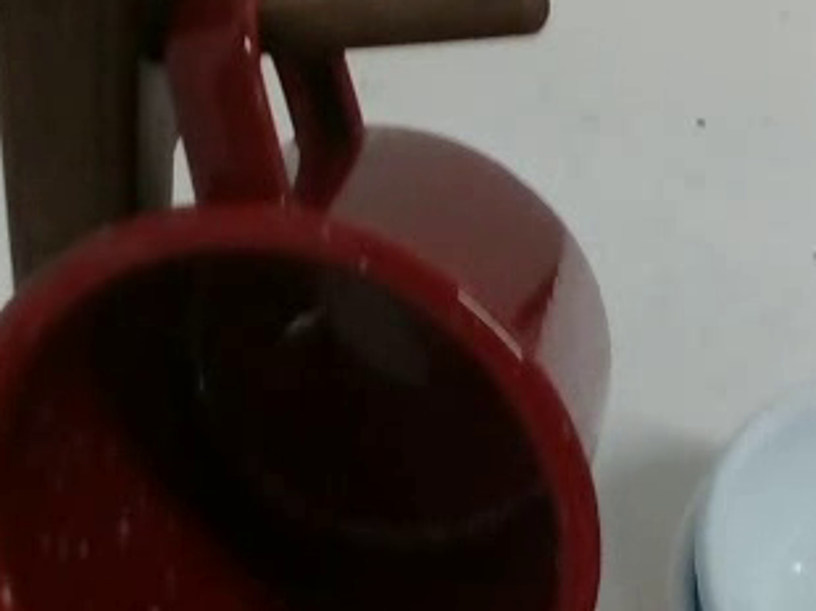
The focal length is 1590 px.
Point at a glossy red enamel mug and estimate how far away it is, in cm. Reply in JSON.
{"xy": [272, 433], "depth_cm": 31.3}
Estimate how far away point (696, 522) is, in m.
0.435
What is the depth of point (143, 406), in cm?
29.0
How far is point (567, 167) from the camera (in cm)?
58.7
